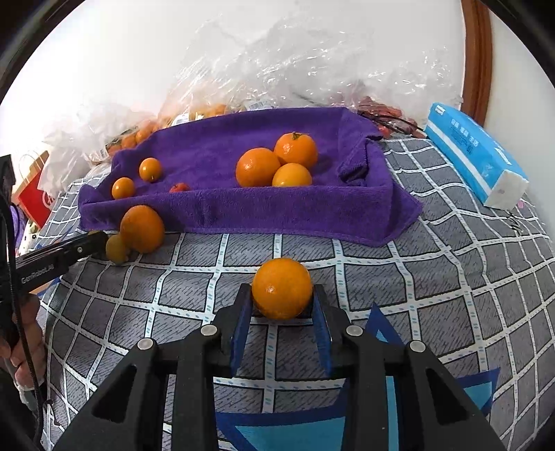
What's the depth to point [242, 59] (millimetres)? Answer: 288 millimetres
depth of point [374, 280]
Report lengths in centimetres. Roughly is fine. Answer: 12 centimetres
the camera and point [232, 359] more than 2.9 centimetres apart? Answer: yes
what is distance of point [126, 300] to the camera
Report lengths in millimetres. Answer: 132 millimetres
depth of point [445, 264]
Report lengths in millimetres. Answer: 118 millimetres
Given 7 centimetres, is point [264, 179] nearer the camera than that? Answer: no
